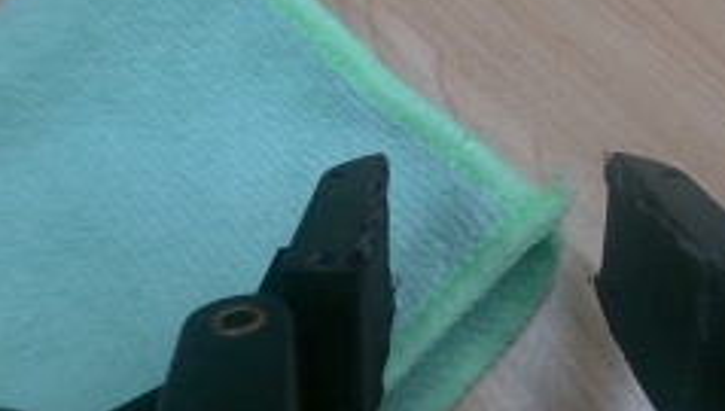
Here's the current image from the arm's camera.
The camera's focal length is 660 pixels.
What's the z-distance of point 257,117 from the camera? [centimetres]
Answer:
12.7 centimetres
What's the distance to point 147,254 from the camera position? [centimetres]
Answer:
11.5 centimetres
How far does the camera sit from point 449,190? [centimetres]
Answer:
11.0 centimetres
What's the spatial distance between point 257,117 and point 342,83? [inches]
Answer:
0.7 inches
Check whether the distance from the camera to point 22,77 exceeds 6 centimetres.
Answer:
yes
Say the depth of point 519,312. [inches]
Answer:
4.8 inches
